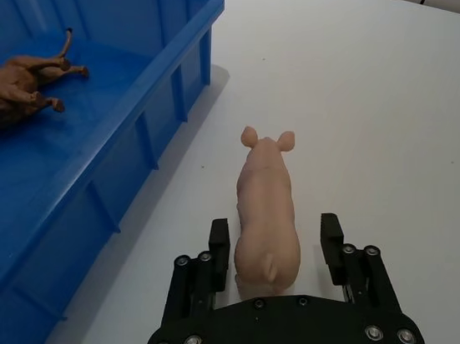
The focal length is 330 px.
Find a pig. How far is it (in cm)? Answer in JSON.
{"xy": [265, 195], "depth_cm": 15.8}
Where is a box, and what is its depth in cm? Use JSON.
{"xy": [179, 69], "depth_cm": 20.3}
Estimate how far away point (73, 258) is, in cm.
14.8
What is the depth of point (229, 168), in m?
0.23
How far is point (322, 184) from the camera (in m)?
0.23
